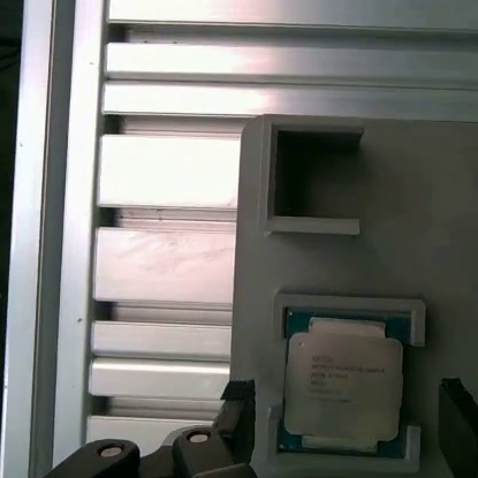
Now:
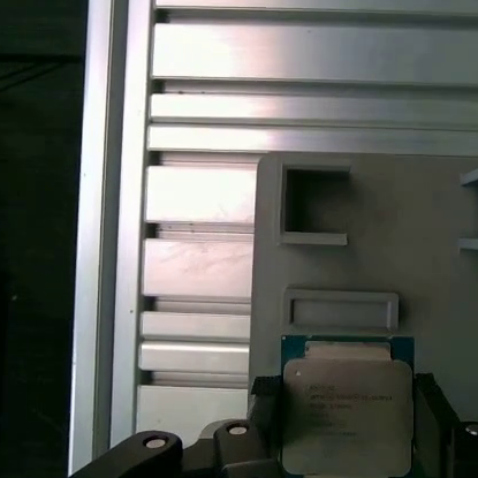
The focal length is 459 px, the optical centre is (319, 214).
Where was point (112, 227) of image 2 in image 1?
[56, 212]
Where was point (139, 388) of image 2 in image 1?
[90, 419]
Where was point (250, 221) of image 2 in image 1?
[233, 205]
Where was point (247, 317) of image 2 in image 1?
[227, 328]
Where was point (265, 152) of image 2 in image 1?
[252, 117]
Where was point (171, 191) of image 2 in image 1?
[132, 167]
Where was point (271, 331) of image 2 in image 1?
[257, 348]
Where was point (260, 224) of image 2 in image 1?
[244, 206]
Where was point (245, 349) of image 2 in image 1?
[225, 370]
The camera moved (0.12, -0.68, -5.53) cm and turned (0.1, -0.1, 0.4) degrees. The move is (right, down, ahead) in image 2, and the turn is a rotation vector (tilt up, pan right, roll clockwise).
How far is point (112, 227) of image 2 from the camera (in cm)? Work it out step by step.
Same point in image 1: (56, 212)
Lens distortion: small
Without the rotation = (56, 212) rotated by (-0.1, 0.1, -0.4) degrees = (57, 215)
Shift in x = 57 - 112 = -55 px
Pixels from centre = 57 - 319 = -262 px
Depth = (focal length * move right - pixels from centre * move ahead) / shift = (459 * 0.12 - (-262) * (-5.53)) / (-55) = (55.08 - 1448.86) / (-55) = -1393.78 / (-55) = 25.3 cm
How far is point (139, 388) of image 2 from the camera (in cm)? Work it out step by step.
Same point in image 1: (90, 419)
Lens distortion: small
Without the rotation = (90, 419) rotated by (-0.1, 0.1, -0.4) degrees = (92, 421)
Shift in x = 92 - 139 = -47 px
Pixels from centre = 92 - 319 = -227 px
Depth = (focal length * move right - pixels from centre * move ahead) / shift = (459 * 0.12 - (-227) * (-5.53)) / (-47) = (55.08 - 1255.31) / (-47) = -1200.23 / (-47) = 25.5 cm
